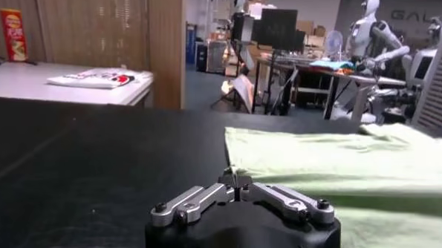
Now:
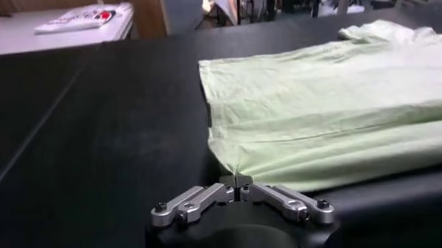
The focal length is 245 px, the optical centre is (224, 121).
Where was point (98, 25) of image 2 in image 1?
[111, 87]
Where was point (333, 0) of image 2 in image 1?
[346, 105]
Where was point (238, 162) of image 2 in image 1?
out of view
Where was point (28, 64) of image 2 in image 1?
[16, 112]
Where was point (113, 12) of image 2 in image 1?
[131, 78]
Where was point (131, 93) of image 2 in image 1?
[109, 172]
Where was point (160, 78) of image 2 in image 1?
[153, 159]
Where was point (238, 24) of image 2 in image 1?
[253, 110]
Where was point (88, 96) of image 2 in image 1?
[55, 165]
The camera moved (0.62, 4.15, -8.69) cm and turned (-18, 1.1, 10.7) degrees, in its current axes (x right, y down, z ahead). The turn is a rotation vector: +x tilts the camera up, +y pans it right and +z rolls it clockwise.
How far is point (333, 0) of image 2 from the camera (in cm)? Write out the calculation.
In image 1: (346, 105)
Lens distortion: small
Corrected for the turn = (346, 105) rotated by (18, -1.1, -10.7) degrees = (338, 0)
Parallax in x = 338 - 333 = 5 px, too small to triangulate
Depth ≈ 295.6 cm
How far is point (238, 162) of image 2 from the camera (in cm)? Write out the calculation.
In image 1: out of view, so can't triangulate
Depth ≈ 26.9 cm
